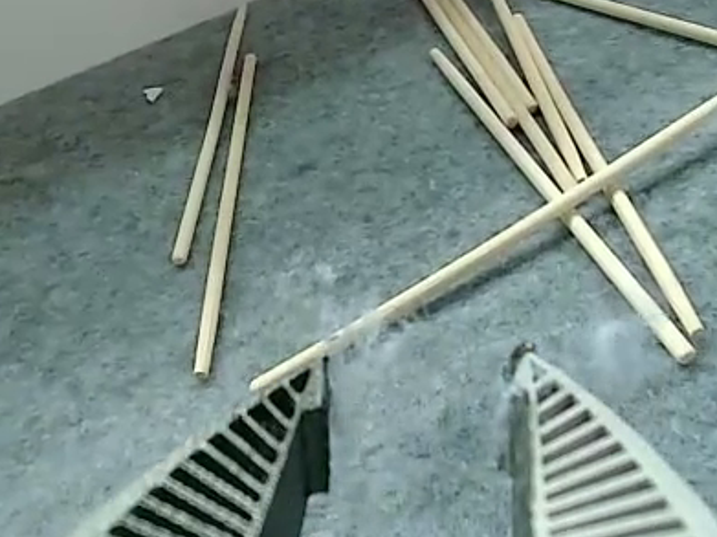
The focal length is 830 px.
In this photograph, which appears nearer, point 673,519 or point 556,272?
point 673,519

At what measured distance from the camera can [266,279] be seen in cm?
31.9

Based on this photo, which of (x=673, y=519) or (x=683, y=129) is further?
(x=683, y=129)

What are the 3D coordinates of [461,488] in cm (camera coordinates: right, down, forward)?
(2.9, 6.3, 24.1)

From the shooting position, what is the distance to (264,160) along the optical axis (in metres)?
0.37

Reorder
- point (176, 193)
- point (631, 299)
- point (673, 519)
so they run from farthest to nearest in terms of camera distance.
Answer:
point (176, 193) > point (631, 299) > point (673, 519)

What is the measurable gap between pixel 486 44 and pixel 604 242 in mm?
134

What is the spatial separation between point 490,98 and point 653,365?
0.15 m

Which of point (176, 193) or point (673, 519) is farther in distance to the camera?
point (176, 193)

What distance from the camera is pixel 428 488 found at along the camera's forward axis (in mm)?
243

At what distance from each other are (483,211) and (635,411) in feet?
0.35

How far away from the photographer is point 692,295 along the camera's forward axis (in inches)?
10.41

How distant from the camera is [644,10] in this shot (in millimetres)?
374

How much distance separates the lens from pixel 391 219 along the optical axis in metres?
0.33

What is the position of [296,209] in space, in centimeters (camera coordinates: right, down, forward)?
(-2.6, -2.4, 34.2)

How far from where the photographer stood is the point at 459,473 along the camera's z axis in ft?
0.80

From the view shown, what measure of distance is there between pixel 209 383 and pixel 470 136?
0.15 m

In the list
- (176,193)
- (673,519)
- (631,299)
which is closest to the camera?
(673,519)

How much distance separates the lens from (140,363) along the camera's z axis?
0.993 ft

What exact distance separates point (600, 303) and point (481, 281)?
0.04m

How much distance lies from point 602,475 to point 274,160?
28.0cm

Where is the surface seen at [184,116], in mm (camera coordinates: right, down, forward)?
(-86, -75, 409)

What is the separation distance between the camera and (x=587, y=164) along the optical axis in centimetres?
31.4
